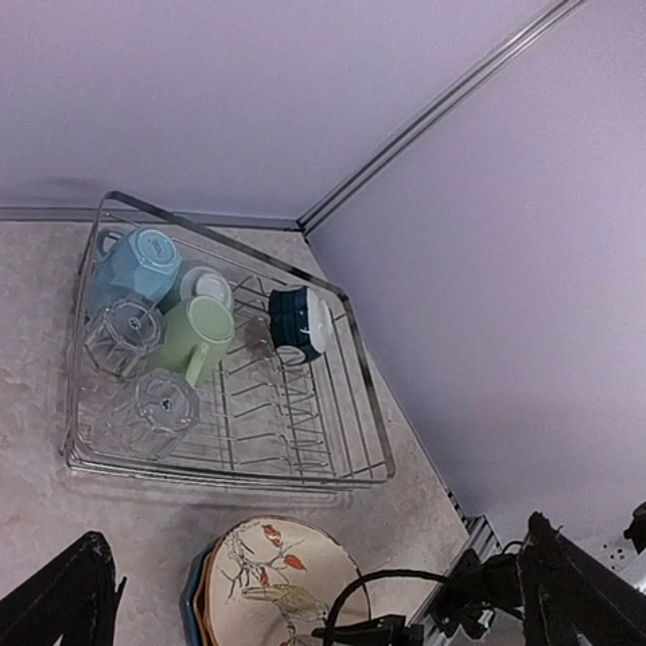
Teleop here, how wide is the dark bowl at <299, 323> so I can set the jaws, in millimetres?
Around 89 mm across.
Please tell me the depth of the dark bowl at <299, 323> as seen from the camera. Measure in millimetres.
The dark bowl at <299, 323> sits about 619 mm away.
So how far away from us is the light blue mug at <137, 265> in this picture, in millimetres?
Maybe 437 mm.
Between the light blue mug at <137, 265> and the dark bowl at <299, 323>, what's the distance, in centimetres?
Approximately 24.4 cm.
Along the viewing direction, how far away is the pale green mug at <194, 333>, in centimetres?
Somewhere near 45.5 cm.
